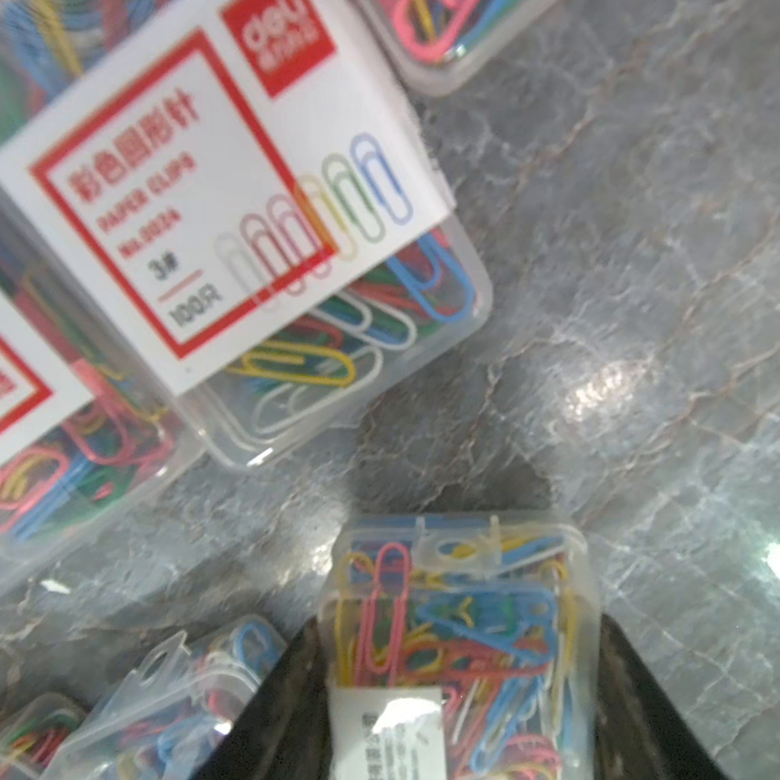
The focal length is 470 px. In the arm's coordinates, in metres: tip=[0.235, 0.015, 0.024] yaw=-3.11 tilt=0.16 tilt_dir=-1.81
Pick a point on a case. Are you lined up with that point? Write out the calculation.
Case: pixel (145, 739)
Where the gripper would land: (459, 570)
Error right in the picture ≈ -0.067 m
Error up in the picture ≈ -0.023 m
Picture right, in the arm's axes = (cos(yaw), sin(yaw)) = (cos(-3.11), sin(-3.11)) = (-1.000, -0.032)
Picture up, in the arm's axes = (-sin(yaw), cos(yaw)) = (0.032, -1.000)
Move = error right × picture right + error up × picture up = -0.067 × (-1.000, -0.032) + (-0.023) × (0.032, -1.000) = (0.066, 0.025) m
Goal = tip + move = (0.235, 0.015) + (0.066, 0.025) = (0.301, 0.040) m
Length of the move = √(0.066² + 0.025²) = 0.071 m
Lined up (within 0.02 m)? 0.071 ≥ 0.02, so no
